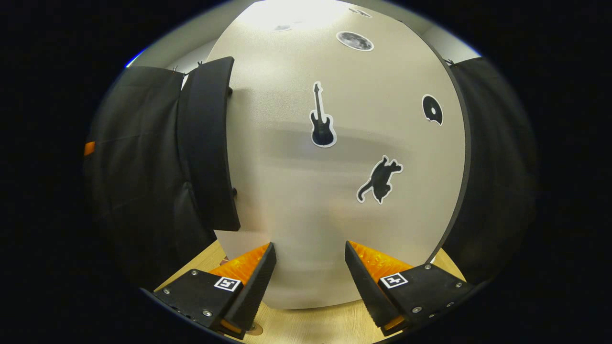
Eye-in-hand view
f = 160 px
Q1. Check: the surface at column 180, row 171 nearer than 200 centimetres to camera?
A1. Yes

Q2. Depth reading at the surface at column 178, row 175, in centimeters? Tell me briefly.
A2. The surface at column 178, row 175 sits about 79.3 centimetres away.

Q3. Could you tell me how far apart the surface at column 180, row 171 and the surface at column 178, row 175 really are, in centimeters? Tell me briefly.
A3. Looks like 3.3 centimetres.

